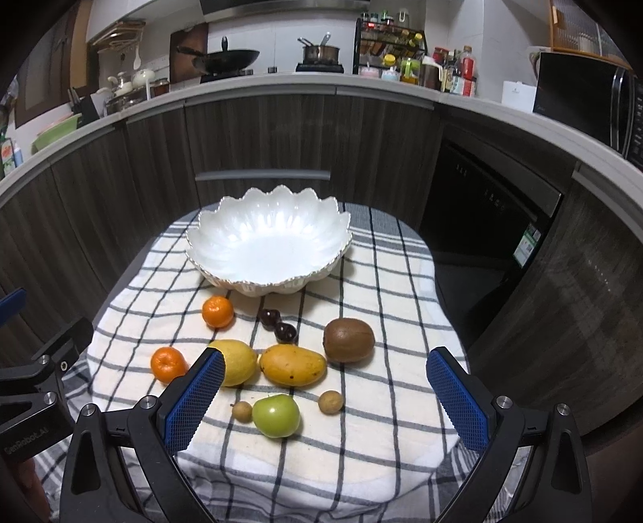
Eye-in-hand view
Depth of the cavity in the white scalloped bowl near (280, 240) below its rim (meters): 0.062
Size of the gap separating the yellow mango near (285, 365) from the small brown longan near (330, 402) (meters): 0.019
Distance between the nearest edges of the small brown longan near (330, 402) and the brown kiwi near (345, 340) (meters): 0.039
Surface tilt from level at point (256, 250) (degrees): 2
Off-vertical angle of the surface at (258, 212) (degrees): 45
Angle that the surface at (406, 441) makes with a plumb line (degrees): 90
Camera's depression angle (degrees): 40
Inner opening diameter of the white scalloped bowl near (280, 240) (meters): 0.271
